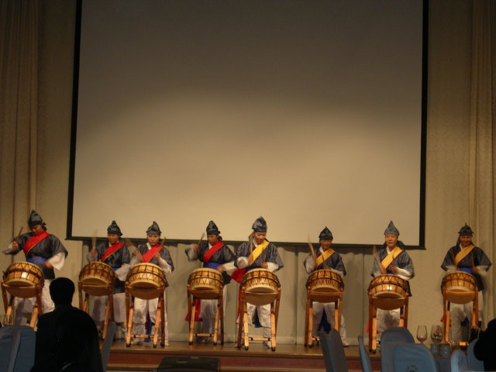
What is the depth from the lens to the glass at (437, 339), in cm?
920.0
